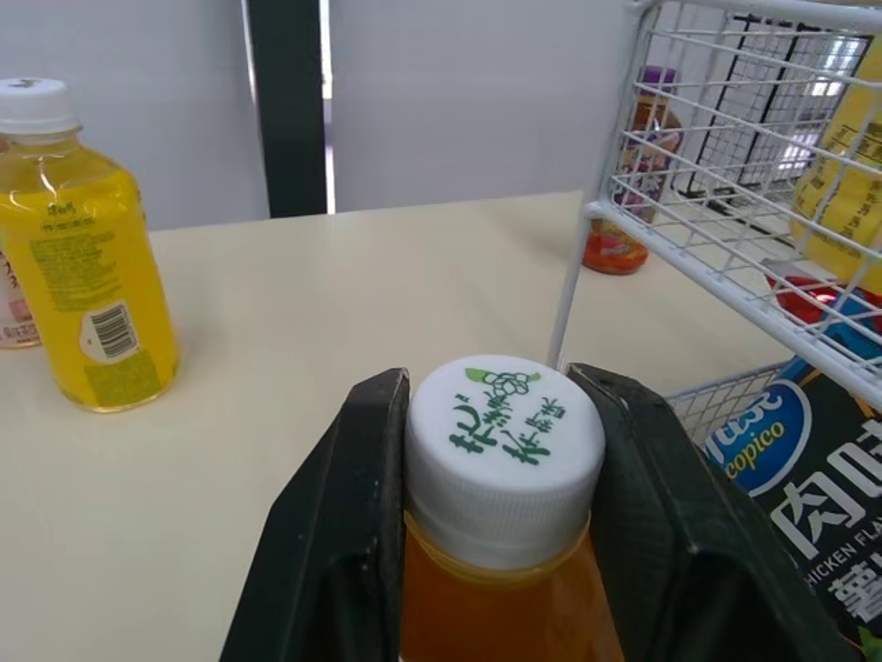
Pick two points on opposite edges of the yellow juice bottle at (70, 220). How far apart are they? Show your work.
True size ~ 16.1 cm
Edges: (35, 79), (118, 410)
Size in the image = sqrt((118 - 35)**2 + (410 - 79)**2) = 341 px
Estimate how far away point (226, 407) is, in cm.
30.1
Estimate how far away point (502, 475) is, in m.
0.072
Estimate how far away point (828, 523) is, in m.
0.155
